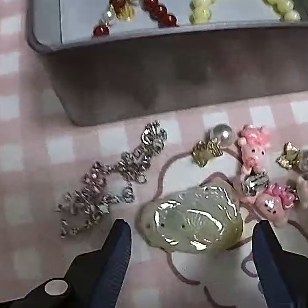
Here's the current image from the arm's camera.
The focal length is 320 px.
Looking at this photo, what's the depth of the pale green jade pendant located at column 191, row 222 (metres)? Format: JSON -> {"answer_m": 0.131}
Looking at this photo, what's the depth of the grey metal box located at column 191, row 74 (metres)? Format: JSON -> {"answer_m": 0.109}
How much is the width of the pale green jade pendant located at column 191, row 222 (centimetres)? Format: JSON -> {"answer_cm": 2.9}
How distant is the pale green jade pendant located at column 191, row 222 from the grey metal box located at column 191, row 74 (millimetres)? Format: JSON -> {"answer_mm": 61}
